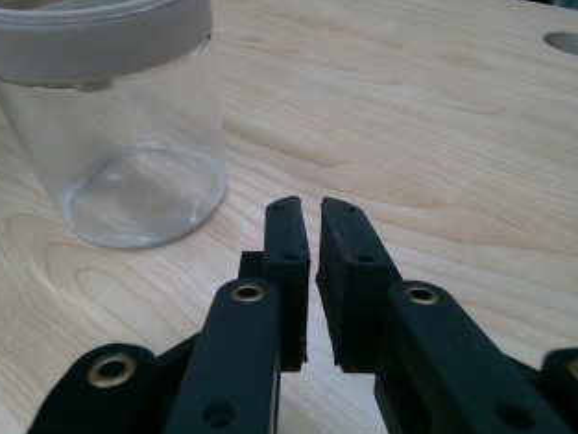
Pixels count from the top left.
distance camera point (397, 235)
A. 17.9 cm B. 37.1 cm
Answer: A. 17.9 cm
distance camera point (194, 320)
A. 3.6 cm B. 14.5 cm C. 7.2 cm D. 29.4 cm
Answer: B. 14.5 cm
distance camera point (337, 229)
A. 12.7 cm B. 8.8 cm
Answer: B. 8.8 cm
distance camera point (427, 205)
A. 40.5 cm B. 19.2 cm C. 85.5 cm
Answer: B. 19.2 cm
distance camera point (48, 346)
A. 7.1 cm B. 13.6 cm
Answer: B. 13.6 cm
